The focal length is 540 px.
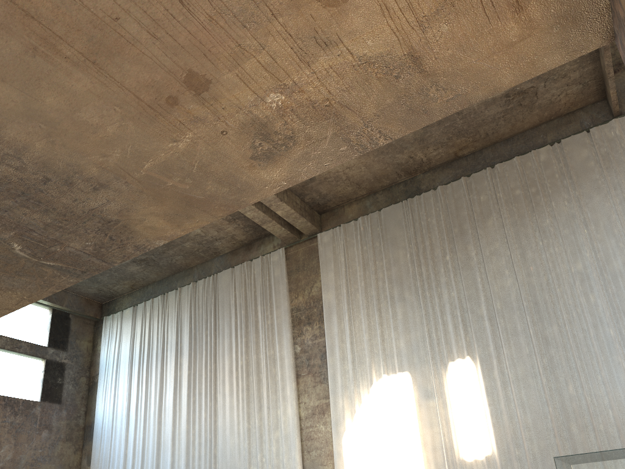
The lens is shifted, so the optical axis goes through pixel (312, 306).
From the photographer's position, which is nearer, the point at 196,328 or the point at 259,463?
the point at 259,463

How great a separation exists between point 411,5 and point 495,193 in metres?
9.79

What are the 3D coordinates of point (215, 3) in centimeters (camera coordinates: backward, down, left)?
(-283, -160, 51)

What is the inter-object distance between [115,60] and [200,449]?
1259cm

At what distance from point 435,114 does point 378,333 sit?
9.00 m

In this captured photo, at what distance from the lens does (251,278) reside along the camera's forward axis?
601 inches

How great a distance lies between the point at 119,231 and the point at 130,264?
12477 millimetres

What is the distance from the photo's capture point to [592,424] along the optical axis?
31.6ft

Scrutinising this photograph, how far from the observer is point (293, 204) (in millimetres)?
13635

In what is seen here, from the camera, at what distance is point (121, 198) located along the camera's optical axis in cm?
434

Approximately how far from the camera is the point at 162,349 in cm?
1637

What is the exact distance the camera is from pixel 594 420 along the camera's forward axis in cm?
957

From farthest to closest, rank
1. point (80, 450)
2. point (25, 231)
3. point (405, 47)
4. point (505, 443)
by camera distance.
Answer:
1. point (80, 450)
2. point (505, 443)
3. point (25, 231)
4. point (405, 47)

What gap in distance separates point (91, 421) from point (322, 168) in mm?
15930

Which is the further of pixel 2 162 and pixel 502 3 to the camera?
pixel 2 162

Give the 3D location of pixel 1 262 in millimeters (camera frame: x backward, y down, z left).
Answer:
(-5144, -423, 2982)

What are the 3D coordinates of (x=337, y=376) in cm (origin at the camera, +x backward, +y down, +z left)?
(-1278, 165, -59)

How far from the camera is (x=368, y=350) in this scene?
12.5 metres

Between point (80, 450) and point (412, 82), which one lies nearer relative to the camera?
point (412, 82)

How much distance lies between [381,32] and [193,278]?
14.4 m

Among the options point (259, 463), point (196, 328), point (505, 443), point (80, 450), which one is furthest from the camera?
point (80, 450)

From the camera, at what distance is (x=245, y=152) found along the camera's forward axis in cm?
393

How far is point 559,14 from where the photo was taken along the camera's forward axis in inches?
119
